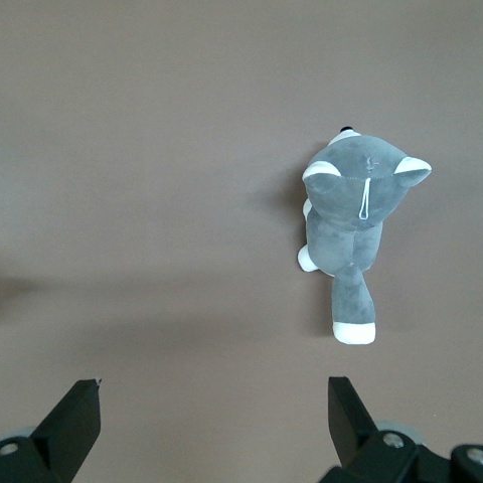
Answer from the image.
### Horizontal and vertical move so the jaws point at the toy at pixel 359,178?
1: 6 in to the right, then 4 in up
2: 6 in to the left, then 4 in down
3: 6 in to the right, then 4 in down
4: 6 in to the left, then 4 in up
1

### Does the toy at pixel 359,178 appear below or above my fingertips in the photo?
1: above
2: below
1

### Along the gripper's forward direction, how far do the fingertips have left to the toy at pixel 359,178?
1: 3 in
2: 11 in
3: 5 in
2

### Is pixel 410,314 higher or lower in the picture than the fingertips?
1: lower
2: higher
2

